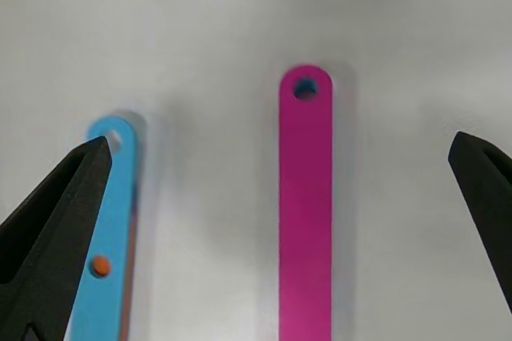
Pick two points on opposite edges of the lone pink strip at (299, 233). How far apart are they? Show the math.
Real span ≈ 1.9 cm
Endpoints: (279, 233), (331, 233)
Apparent span = 331 - 279 = 52 px
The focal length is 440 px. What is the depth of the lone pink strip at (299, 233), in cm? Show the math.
Distance from the camera = focal length × real span / apparent span = 440 × 1.9 / 52 = 16.1 cm
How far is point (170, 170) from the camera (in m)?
0.182
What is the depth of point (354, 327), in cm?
17.4
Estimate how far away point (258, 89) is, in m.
0.177
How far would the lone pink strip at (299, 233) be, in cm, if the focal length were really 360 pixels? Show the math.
Distance from the camera = focal length × real span / apparent span = 360 × 1.9 / 52 = 13.2 cm
